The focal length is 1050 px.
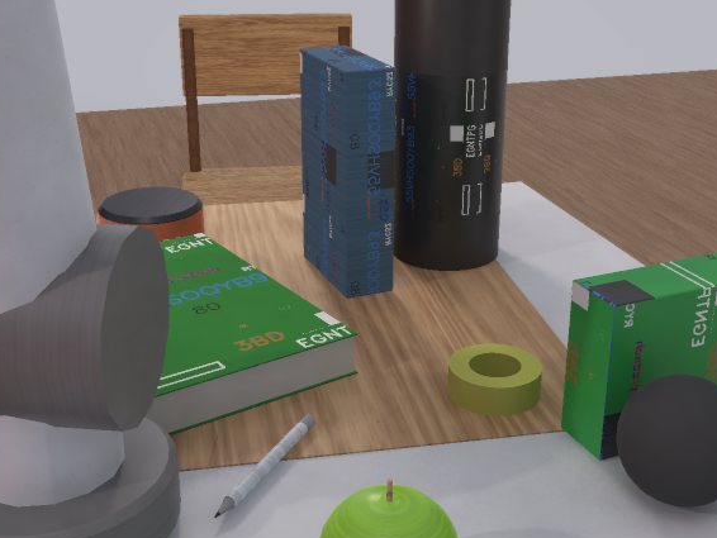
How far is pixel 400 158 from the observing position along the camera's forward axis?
0.811 metres

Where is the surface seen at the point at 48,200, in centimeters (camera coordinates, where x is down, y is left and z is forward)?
(-2.8, 12.4, 42.3)

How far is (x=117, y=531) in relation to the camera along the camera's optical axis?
1.561ft

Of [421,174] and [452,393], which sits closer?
[452,393]

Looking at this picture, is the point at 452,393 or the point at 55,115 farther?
the point at 452,393

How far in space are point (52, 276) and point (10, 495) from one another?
0.363 ft

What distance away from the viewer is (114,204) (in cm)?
86.3

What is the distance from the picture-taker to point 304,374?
64.6 cm

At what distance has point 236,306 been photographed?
695mm

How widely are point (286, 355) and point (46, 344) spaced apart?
0.700ft

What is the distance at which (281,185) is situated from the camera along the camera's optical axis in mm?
2557

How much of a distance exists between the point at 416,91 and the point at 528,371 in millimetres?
251

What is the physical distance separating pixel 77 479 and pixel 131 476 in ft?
0.089

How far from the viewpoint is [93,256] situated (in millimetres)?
447

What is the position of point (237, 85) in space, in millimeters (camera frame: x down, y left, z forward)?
(-456, 300, 2594)

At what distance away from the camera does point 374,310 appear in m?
0.756
